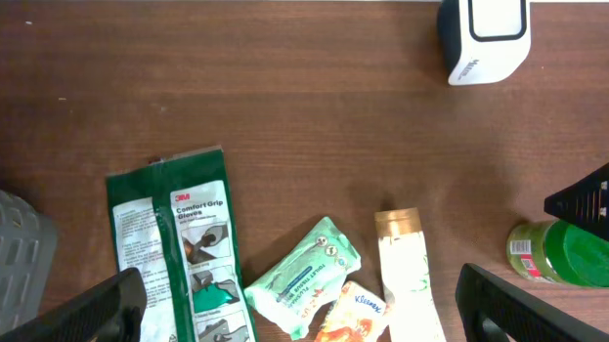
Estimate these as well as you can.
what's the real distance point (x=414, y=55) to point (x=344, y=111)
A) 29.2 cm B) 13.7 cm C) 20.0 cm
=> B
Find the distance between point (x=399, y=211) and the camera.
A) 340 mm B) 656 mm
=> A
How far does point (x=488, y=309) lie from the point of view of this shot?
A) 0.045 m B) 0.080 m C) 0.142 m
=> B
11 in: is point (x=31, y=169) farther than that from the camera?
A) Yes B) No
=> A
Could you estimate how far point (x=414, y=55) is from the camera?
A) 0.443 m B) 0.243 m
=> A
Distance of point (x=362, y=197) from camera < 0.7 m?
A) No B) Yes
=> B
